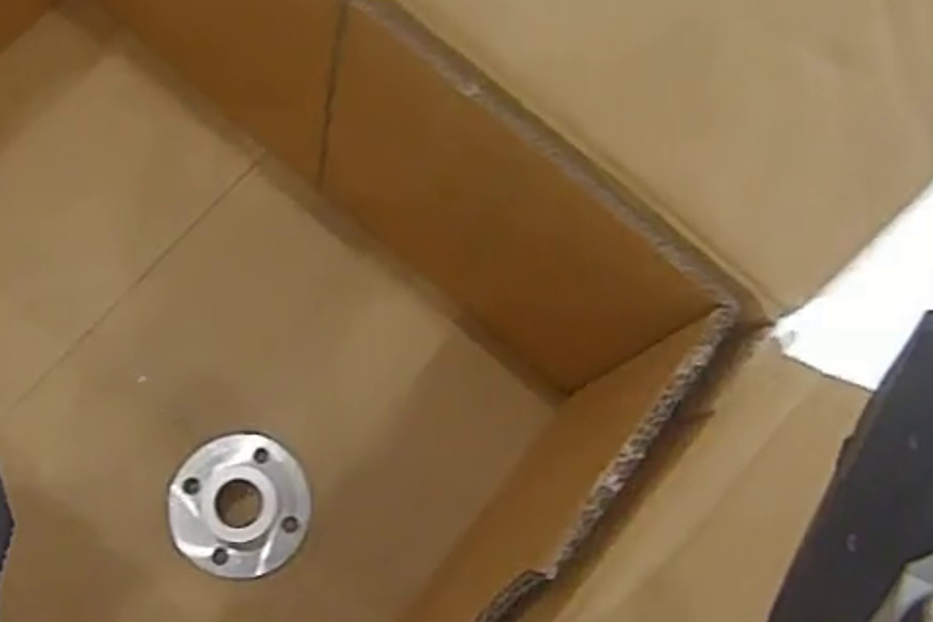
Quick check: width of the metal flanged bushing seen at (240, 500)?
Answer: about 5.6 cm
Camera distance of the metal flanged bushing seen at (240, 500)?
Answer: about 37.6 cm
